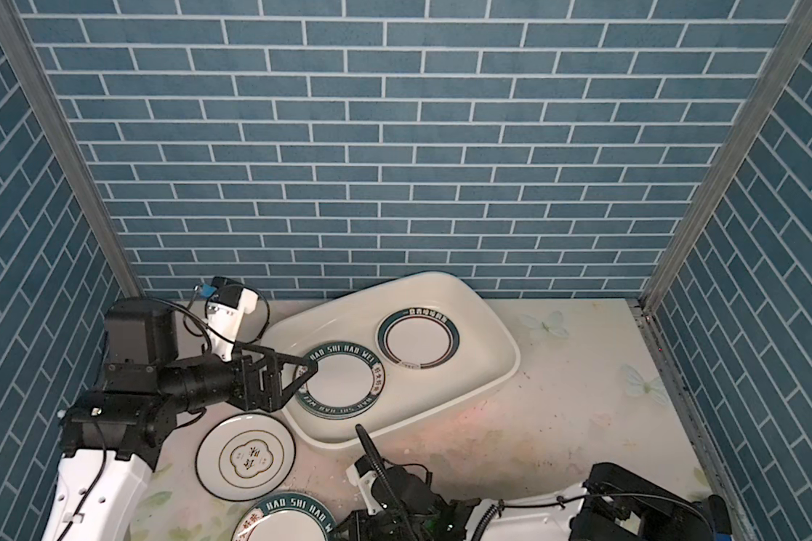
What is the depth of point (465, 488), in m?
0.959
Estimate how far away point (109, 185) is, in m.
1.038
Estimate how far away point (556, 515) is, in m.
0.542
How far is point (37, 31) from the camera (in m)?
0.826
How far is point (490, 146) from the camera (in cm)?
97.5
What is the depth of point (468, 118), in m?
0.936
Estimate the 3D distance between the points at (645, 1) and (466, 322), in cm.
62.8
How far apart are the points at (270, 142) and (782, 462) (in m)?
1.027
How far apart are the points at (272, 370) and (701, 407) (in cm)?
94.1
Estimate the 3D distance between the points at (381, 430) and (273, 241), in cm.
48.5
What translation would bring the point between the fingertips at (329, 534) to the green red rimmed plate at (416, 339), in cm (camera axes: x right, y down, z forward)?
16.3, -31.8, 31.0
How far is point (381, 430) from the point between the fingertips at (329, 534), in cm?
18.8
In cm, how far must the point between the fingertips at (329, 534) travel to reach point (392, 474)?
20.7
